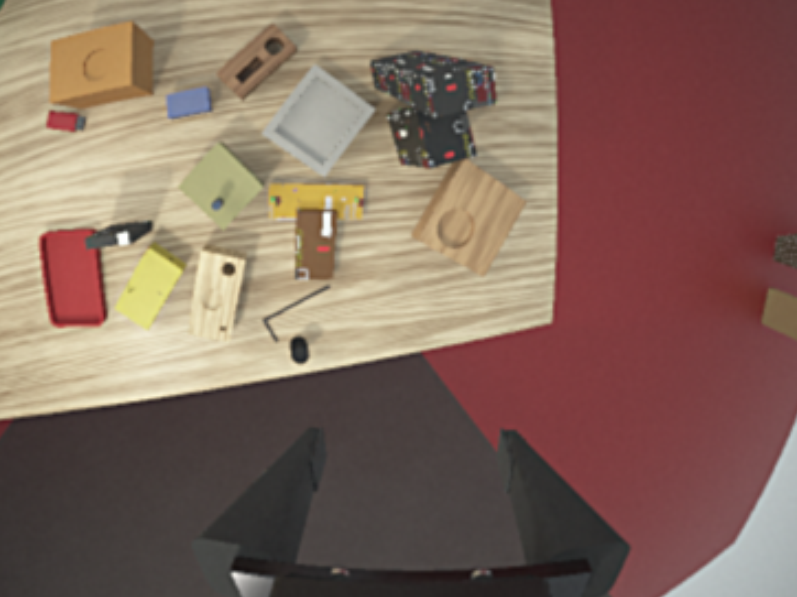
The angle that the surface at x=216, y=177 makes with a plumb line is 90°.
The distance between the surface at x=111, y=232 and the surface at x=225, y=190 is 113mm.
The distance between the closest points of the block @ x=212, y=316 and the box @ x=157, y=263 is 15mm.
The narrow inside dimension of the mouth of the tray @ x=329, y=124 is 58mm.
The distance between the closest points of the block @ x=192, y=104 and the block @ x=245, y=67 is 14mm.
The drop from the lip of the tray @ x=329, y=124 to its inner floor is 8mm.
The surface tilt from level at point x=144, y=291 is 0°.
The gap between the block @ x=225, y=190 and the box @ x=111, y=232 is 49mm.
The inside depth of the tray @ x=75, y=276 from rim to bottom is 10mm.
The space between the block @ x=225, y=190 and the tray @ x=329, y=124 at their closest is 32mm.
